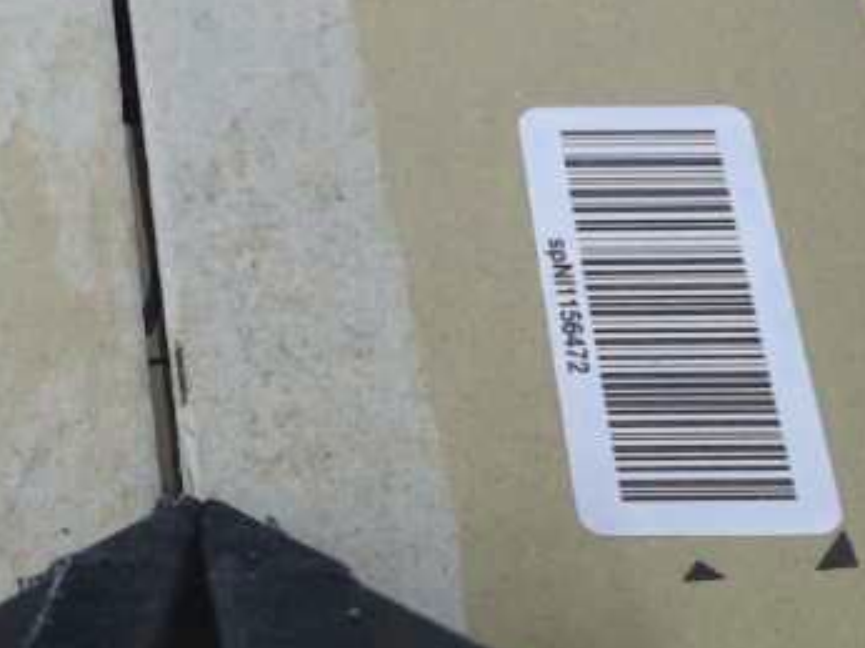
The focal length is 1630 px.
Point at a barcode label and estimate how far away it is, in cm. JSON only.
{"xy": [681, 303], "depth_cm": 18.2}
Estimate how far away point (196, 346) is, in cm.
17.8
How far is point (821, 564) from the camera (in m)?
0.169
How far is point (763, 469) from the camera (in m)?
0.174
